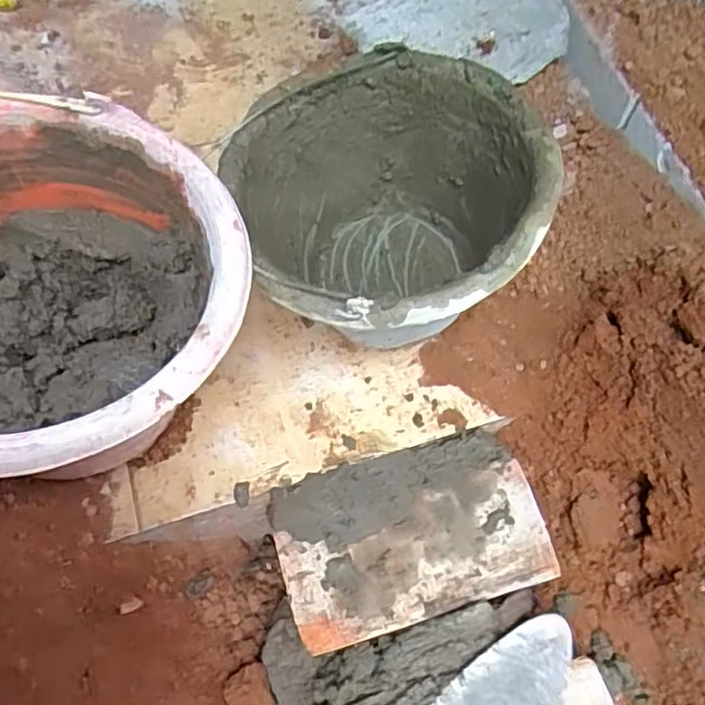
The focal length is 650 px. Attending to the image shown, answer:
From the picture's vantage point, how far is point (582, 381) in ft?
1.871

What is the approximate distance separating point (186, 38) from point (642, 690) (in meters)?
0.837

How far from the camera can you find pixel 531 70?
69.1 cm

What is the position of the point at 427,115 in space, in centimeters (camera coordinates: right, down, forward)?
(6.7, -21.0, 57.3)

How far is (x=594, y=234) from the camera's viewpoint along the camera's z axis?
63.2cm

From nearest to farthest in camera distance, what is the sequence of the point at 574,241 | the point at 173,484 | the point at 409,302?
the point at 409,302 → the point at 173,484 → the point at 574,241

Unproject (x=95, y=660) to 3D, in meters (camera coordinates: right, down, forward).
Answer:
(-0.208, 0.250, 0.525)

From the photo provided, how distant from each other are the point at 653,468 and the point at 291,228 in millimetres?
374

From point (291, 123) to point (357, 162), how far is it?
0.085 metres

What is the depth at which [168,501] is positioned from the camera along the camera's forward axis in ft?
1.819

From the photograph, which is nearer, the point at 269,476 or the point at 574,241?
the point at 269,476

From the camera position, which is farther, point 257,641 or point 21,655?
point 257,641

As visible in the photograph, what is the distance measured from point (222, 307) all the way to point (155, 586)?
27.8 centimetres

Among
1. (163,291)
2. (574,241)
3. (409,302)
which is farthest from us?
(574,241)

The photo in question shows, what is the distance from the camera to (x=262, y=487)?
56.1 centimetres

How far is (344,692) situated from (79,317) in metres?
0.369

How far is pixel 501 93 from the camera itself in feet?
1.705

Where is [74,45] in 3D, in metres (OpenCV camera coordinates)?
(-0.333, -0.369, 0.775)

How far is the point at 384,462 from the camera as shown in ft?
1.869

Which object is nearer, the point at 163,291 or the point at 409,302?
the point at 409,302

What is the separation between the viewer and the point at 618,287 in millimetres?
570

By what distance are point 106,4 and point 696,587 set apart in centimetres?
90.3

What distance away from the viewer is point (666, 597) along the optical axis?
1.707ft
